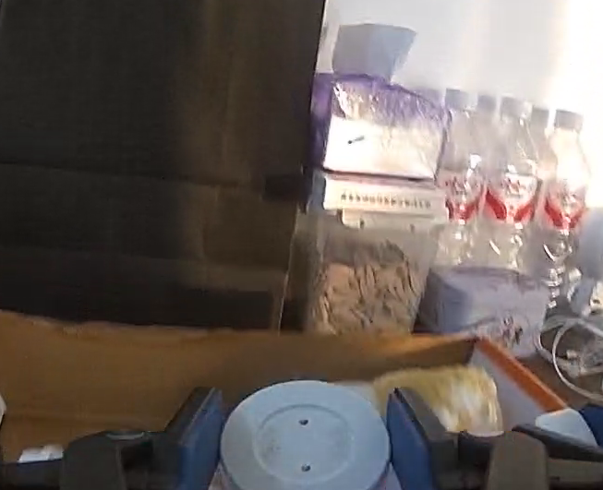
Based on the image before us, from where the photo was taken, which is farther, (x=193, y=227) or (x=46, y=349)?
(x=193, y=227)

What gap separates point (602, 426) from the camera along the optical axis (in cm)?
20.0

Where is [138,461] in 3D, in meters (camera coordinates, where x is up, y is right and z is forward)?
(-0.033, -0.025, 0.100)

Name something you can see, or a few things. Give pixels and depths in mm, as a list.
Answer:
- round white lid (306, 466): 133 mm
- black paper bag (147, 137): 516 mm

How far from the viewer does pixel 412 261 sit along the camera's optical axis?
580mm

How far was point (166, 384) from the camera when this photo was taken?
405 mm

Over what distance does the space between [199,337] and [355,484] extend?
0.281 meters

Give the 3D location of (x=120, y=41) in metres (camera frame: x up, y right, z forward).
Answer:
(0.154, -0.137, 0.495)

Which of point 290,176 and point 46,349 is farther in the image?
point 290,176

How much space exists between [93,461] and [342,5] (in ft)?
1.946

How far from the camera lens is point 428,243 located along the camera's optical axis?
578 millimetres

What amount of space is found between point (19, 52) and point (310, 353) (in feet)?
1.024

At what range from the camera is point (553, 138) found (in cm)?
67.8

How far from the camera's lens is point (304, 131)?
52.8 cm

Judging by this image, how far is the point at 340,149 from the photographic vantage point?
0.514 meters

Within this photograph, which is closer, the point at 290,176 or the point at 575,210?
the point at 290,176

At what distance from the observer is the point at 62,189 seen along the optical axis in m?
0.513

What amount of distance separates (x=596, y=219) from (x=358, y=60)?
32.3 cm
